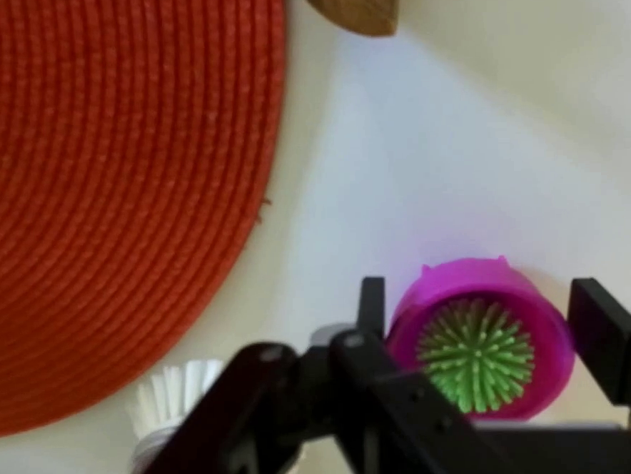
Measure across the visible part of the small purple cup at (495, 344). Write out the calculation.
True size ≈ 6.1 cm
Opposite edges: (413, 283), (560, 392)
Apparent size = √((560 − 413)² + (392 − 283)²) = 183 px
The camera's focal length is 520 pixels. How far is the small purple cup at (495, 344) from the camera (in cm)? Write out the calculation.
Depth = focal length × true size ÷ apparent size = 520 × 6.1 ÷ 183 = 17.3 cm
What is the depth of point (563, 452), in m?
0.090
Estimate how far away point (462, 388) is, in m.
0.179
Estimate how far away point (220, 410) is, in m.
0.097
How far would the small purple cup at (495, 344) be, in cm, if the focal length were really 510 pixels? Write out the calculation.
Depth = focal length × true size ÷ apparent size = 510 × 6.1 ÷ 183 = 17.0 cm
